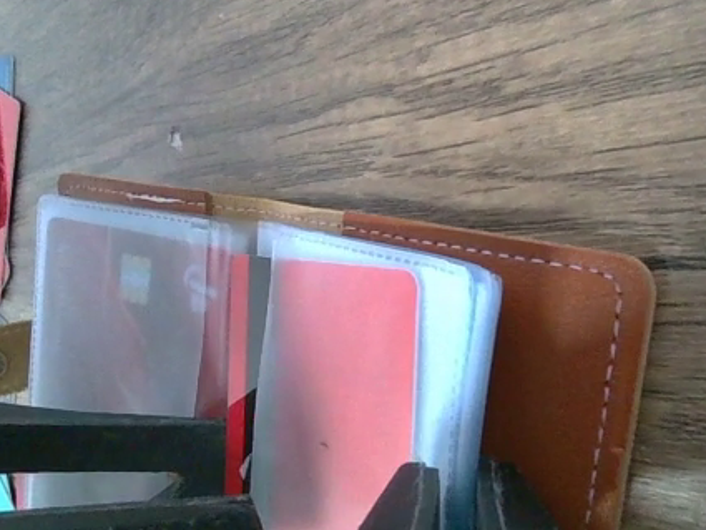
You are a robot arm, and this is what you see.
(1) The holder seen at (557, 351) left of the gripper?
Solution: No
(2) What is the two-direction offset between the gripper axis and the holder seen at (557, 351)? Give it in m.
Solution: Right 0.014 metres, then up 0.023 metres
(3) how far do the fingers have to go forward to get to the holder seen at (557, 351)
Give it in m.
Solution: About 0.005 metres
